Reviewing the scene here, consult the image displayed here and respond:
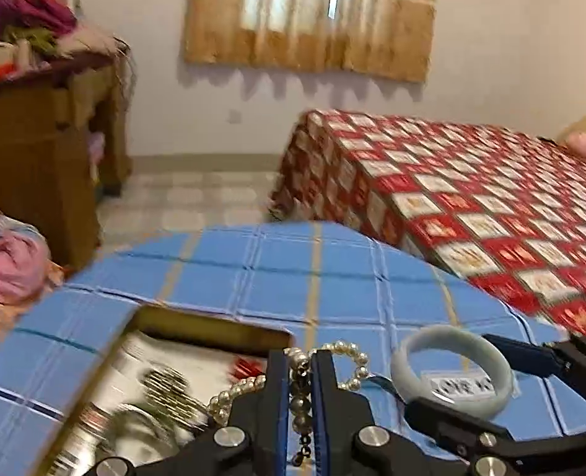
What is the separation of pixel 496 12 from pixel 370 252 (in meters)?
2.54

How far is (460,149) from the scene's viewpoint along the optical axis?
1166 mm

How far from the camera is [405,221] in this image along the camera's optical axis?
26.72 inches

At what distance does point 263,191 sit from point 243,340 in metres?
1.84

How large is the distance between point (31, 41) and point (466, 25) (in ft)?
7.94

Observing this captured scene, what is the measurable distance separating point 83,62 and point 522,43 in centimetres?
271.2

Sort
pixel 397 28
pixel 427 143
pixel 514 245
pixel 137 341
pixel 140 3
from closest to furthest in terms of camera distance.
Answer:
pixel 137 341 → pixel 514 245 → pixel 427 143 → pixel 140 3 → pixel 397 28

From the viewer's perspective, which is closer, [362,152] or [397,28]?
[362,152]

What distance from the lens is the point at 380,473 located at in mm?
65

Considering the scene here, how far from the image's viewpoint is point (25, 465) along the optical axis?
18.9 centimetres

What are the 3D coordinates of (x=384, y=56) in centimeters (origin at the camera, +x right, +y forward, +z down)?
(54.4, 207.0, -110.3)

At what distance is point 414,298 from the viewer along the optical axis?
0.41m

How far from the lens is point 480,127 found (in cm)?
166.3

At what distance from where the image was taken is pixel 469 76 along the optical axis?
2239mm

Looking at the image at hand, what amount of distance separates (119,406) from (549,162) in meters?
1.67

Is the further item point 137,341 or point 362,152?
point 362,152

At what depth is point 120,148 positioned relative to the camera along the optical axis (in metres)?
1.90

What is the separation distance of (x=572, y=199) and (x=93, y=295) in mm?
1199

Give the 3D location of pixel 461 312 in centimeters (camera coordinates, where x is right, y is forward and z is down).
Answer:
(18.8, 39.0, 8.1)

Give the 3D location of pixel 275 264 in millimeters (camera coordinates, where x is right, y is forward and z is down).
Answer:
(-20, 448, 32)

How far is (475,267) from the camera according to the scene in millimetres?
524

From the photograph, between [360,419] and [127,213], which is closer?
[360,419]

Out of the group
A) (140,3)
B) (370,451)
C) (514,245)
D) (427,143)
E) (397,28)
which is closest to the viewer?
(370,451)
